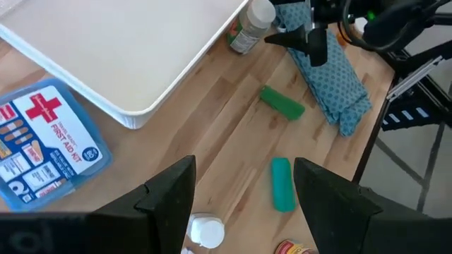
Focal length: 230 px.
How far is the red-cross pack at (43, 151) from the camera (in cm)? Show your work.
Real size ≈ 15.9 cm
Edges: (13, 91), (66, 194)
Size in the image = √((66 - 13)² + (194 - 91)²) = 116 px
Distance from the camera = focal length × real size / size in the image = 230 × 15.9 / 116 = 31.5 cm
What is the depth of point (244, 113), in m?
0.481
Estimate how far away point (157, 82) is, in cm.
42.1
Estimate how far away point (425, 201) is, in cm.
198.4
